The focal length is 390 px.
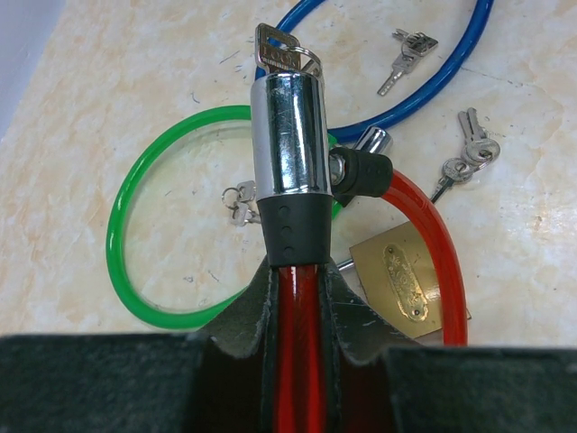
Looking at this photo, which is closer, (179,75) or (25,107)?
(179,75)

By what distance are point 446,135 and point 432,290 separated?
0.112m

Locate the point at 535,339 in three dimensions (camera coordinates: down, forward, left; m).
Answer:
(0.066, 0.202, -0.132)

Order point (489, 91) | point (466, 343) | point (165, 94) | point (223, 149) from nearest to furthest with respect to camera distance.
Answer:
point (466, 343), point (489, 91), point (223, 149), point (165, 94)

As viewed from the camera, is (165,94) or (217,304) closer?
(217,304)

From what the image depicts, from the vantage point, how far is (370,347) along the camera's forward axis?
0.069 metres

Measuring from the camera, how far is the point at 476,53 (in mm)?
276

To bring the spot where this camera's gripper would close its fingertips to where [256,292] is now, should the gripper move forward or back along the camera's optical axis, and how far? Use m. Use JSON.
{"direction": "back", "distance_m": 0.045}

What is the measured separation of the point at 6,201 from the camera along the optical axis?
488mm

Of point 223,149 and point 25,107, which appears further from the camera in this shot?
point 25,107

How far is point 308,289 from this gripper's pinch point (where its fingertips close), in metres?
0.036

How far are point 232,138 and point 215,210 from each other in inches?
2.73

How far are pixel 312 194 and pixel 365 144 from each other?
0.160 metres

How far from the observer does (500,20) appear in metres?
0.276

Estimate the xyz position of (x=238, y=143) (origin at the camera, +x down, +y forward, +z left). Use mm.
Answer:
(-64, 348, 44)

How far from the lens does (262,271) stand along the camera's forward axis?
0.409 ft

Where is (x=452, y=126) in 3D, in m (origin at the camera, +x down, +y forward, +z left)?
(-0.062, 0.265, -0.113)

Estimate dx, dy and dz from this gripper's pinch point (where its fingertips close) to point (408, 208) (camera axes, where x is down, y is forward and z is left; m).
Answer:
(-0.023, 0.017, -0.047)

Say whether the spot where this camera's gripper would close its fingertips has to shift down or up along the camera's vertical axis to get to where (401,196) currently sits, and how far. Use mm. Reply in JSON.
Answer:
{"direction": "up", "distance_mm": 28}

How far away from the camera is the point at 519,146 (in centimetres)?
24.0

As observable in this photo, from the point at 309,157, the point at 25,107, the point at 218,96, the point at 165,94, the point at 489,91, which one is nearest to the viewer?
the point at 309,157

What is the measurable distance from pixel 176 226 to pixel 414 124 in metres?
0.215

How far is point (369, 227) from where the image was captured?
266mm

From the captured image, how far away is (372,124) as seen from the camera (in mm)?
282

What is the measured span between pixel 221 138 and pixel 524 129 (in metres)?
0.243

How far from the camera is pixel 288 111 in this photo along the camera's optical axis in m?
0.118

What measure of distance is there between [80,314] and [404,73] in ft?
1.144
